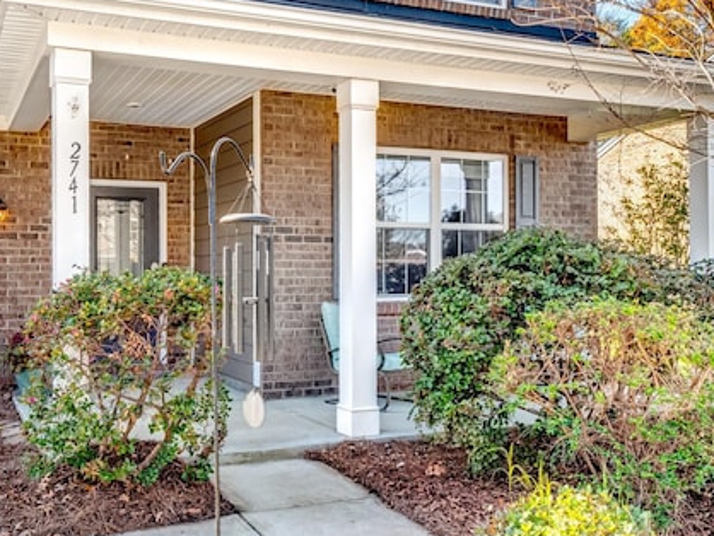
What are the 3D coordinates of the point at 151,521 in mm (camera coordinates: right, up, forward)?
(-1071, -1319, 4277)

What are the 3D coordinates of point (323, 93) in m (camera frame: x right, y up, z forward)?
(-0.31, 1.61, 7.67)

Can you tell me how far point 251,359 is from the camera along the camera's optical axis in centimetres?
776

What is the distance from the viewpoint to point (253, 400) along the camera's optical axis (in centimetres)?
295

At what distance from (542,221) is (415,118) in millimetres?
1845

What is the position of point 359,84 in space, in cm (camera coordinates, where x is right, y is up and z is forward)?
(2, 136, 619)

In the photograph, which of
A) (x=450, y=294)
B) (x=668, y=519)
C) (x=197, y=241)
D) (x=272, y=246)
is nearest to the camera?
(x=668, y=519)

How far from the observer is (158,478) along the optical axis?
464 cm

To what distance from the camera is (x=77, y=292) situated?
4473 mm

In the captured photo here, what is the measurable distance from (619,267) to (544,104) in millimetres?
2815

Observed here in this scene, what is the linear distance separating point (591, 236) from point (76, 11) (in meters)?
6.22

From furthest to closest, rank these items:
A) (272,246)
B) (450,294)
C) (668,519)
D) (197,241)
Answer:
(197,241), (272,246), (450,294), (668,519)

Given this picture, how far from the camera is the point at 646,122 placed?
28.4ft

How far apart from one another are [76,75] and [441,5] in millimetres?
4165

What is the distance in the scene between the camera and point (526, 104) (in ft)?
24.6

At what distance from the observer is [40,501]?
441cm

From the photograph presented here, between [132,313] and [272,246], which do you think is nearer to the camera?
[132,313]

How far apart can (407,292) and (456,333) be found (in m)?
3.42

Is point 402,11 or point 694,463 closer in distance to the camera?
point 694,463

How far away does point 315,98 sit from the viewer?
7.79 meters

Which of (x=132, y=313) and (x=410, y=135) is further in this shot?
(x=410, y=135)

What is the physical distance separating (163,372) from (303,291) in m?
3.22

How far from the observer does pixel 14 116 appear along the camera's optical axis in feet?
24.3
